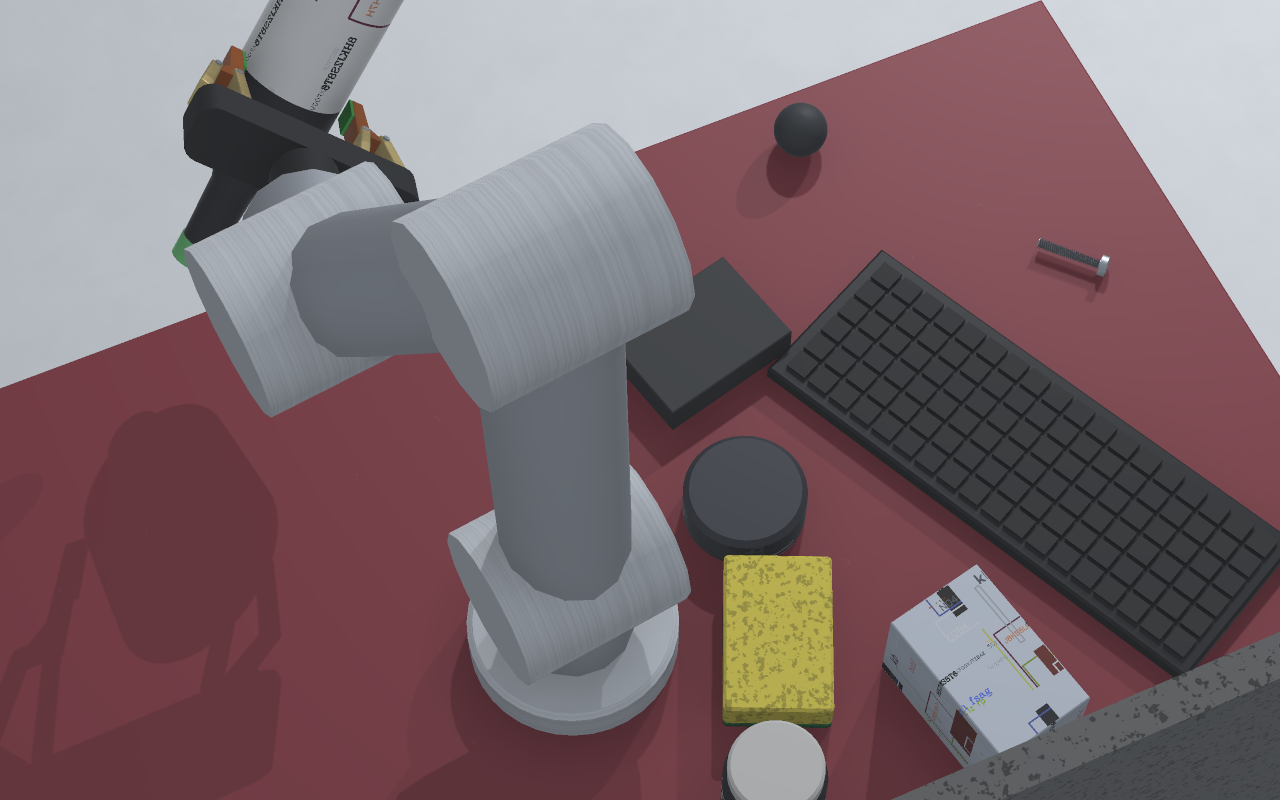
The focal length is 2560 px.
Is it the case that the box located at x=979, y=670 is closer to the camera than point x=782, y=211? (yes/no) Answer: Yes.
Is it the case that the bolt located at x=1076, y=256 is closer to the camera than point x=660, y=549? (yes/no) Answer: No.
Is it the case that point x=382, y=52 is closer to the camera than point x=225, y=218? (yes/no) Answer: No.
The keyboard located at x=1032, y=464 closer than 3 meters to the lens? (yes/no) Answer: Yes.
Can you tell how far point x=1043, y=663 is from the camera? (Unit: meters) Reply in plain English. Answer: Estimated at 1.6 meters.
Measure how far the keyboard located at x=1032, y=464 and the box located at x=979, y=670 are from each other. (Unit: meters) Reply in plain English. Answer: About 0.2 meters, straight-line.
does point x=684, y=519 sit further than 1 meter away from the lens
(yes/no) Answer: Yes.
